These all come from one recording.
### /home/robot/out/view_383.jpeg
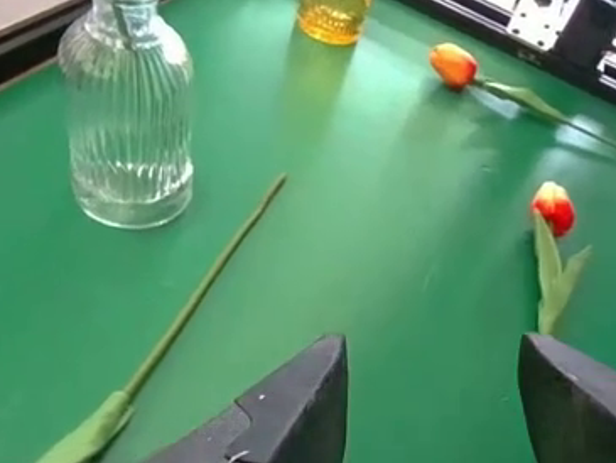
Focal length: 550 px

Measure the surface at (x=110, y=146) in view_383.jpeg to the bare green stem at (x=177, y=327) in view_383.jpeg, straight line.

96 millimetres

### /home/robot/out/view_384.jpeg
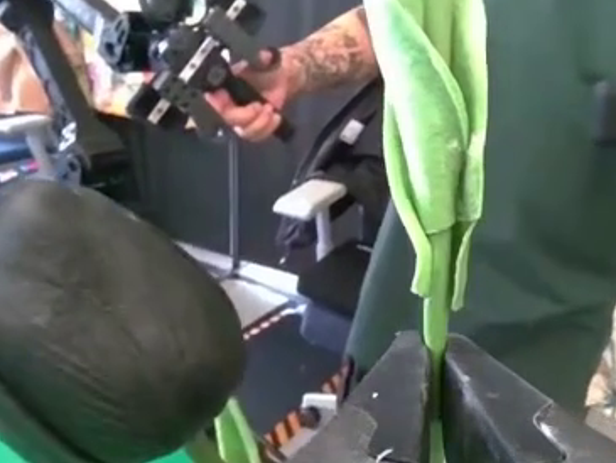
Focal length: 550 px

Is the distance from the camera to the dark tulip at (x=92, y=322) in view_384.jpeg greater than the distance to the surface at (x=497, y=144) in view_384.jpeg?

no

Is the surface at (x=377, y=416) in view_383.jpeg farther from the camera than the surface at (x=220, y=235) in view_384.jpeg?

no

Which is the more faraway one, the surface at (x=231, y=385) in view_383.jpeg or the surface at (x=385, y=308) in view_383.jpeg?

the surface at (x=385, y=308) in view_383.jpeg

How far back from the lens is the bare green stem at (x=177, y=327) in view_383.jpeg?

289 millimetres

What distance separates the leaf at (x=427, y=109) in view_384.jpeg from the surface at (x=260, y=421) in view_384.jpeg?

1883 millimetres

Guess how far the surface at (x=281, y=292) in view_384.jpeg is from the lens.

2705 millimetres

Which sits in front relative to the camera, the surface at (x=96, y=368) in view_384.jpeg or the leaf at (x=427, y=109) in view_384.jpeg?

the surface at (x=96, y=368) in view_384.jpeg

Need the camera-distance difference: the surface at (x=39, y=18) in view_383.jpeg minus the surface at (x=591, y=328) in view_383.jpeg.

66 millimetres

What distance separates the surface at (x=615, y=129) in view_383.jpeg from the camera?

533 millimetres

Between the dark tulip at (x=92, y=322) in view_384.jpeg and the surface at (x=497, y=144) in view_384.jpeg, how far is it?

509 millimetres

